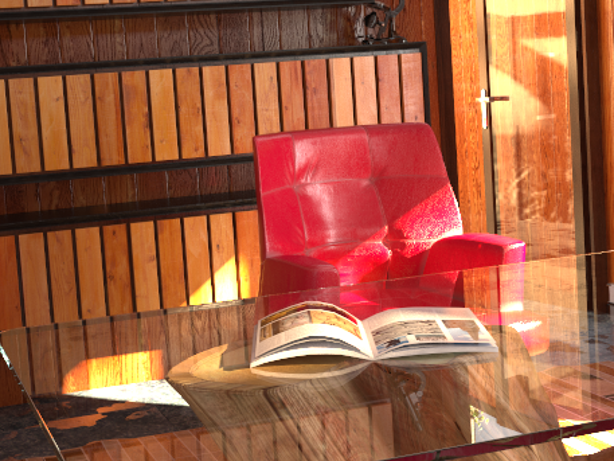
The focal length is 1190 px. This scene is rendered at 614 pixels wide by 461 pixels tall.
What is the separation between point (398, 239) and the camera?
3457 millimetres

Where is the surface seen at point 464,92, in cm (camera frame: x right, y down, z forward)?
(81, -71, 612)

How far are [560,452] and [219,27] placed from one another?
2569 mm

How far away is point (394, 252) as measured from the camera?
137 inches

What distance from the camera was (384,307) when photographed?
2.47m

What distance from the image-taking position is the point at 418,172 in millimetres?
3458

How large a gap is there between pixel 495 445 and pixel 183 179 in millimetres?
2963

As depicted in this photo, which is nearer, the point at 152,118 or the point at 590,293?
the point at 590,293

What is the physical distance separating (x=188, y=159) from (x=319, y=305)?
1.92m

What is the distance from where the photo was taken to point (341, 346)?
206cm

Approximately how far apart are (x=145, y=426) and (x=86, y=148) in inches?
92.8

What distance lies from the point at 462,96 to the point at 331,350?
4.27 m

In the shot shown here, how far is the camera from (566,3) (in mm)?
5035

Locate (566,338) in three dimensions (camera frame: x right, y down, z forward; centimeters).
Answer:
(45, 19, 211)

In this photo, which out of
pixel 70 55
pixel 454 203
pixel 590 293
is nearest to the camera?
pixel 590 293

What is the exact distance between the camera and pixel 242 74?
4.13 m

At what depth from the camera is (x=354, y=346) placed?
2050 millimetres

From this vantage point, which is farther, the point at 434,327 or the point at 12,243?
the point at 12,243

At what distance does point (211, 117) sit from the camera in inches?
162

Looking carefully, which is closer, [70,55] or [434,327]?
[434,327]

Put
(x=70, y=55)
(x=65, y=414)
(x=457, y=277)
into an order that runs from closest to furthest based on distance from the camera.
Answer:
(x=65, y=414), (x=457, y=277), (x=70, y=55)

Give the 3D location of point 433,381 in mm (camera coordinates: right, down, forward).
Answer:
(197, 235, 1882)

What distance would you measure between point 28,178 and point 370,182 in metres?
1.18
